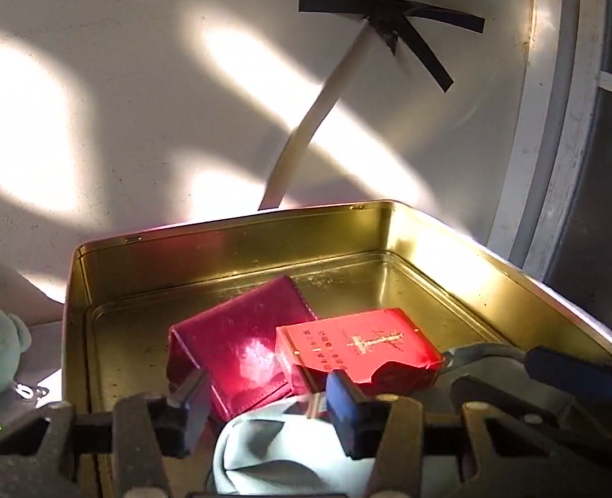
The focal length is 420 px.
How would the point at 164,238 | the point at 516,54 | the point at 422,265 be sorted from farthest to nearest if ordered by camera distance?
the point at 516,54, the point at 422,265, the point at 164,238

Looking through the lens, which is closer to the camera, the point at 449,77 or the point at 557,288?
the point at 449,77

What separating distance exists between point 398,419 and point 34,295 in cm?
31.4

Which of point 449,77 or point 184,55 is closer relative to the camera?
point 184,55

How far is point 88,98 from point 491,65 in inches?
16.58

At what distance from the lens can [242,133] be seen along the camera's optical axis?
32.1cm

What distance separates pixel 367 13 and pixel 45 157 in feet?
0.931

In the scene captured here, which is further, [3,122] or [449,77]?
[449,77]

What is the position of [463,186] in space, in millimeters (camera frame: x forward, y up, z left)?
(483, 79, -194)

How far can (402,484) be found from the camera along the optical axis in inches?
2.53

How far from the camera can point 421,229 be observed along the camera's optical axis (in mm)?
377

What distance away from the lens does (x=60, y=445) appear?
0.220ft

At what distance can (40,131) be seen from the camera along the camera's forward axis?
239 millimetres

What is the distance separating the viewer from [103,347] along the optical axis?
27.1 centimetres

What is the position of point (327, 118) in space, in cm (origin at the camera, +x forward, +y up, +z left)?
(35.1, 11.4, -2.0)

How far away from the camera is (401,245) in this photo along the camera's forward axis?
41.0 cm

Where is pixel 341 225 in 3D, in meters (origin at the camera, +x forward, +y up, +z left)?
(0.389, 0.023, -0.033)

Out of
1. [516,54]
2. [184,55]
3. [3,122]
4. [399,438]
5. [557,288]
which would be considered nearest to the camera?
[399,438]

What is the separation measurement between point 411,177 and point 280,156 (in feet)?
0.524

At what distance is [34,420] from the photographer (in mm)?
75

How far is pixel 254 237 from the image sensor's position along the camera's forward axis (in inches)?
13.95

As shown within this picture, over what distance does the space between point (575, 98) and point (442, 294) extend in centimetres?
33.9

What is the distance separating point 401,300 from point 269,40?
0.245m
